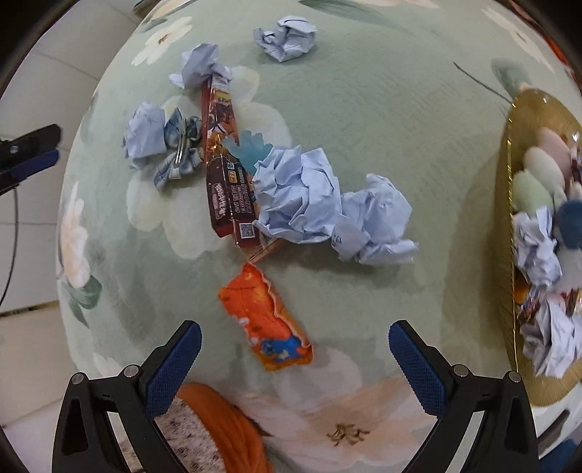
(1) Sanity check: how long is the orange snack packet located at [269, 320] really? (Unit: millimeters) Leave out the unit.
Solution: 70
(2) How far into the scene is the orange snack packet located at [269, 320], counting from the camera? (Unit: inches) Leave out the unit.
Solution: 5.3
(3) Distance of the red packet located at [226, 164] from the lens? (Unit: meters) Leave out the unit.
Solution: 0.131
